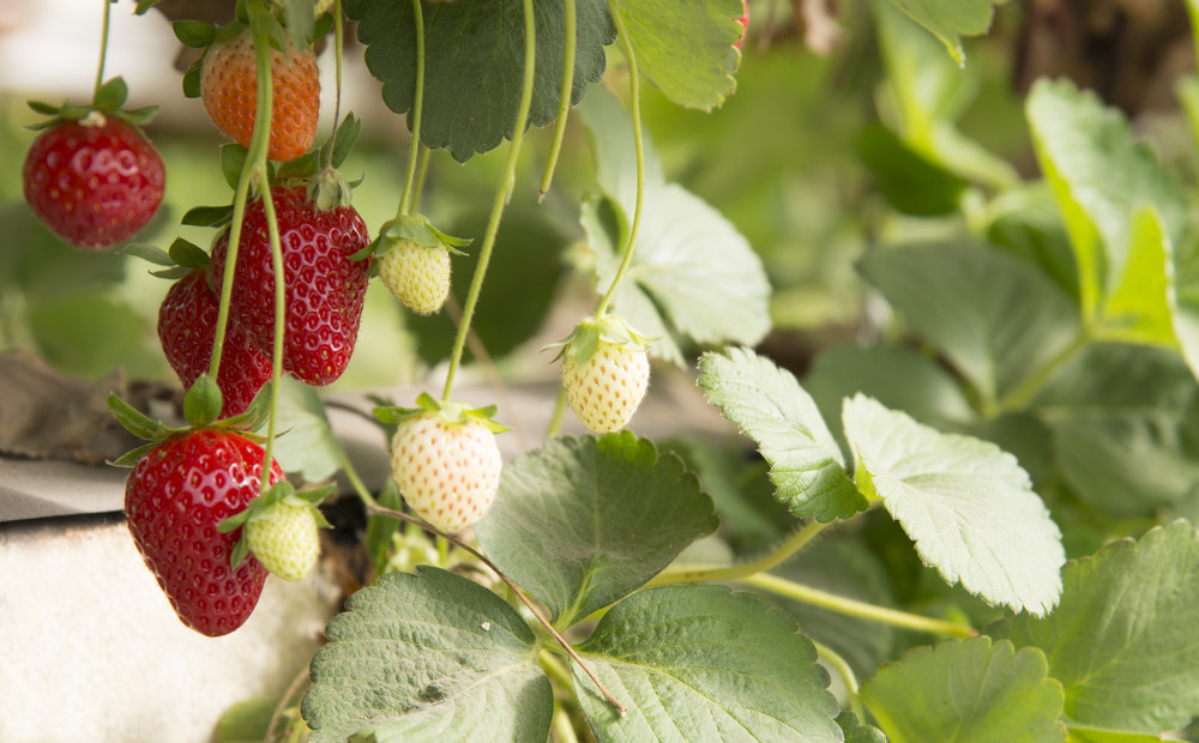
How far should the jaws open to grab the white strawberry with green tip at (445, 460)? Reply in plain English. Something like 0.027 meters.
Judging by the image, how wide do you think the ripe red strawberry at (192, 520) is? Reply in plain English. Best guess: 0.035 meters.
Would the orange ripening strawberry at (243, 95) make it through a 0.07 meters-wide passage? Yes
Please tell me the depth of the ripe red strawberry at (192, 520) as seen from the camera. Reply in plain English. It's roughly 0.296 meters from the lens.
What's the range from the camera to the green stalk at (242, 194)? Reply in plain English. Maybe 0.281 meters.
